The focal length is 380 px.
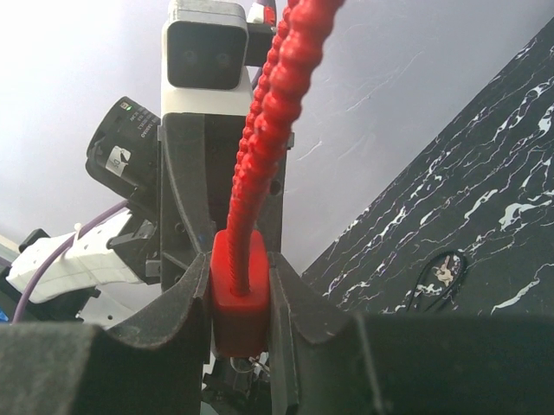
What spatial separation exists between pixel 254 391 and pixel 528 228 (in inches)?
16.26

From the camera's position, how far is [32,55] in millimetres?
618

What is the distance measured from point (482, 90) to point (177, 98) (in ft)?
2.032

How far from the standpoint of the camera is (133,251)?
0.325 m

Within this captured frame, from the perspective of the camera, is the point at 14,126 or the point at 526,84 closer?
the point at 526,84

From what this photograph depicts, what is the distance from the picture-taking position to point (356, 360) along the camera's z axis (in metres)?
0.039

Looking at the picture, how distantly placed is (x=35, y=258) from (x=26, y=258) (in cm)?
1.5

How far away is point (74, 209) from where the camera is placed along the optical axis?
740 millimetres

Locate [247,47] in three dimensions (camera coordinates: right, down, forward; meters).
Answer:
(-0.016, -0.086, 0.201)

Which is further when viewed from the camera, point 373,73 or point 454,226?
point 373,73

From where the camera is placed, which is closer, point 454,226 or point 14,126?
point 454,226

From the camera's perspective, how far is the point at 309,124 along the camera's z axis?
0.720 meters

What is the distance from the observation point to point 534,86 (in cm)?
56.8

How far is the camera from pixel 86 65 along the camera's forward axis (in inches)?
24.92

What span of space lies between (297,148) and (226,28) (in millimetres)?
553

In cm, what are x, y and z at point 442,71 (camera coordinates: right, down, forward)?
(29.9, -24.7, 70.5)

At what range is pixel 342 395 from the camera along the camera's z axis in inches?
1.72

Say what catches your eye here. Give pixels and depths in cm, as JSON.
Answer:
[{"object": "red lock", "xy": [238, 298], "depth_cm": 11.3}]
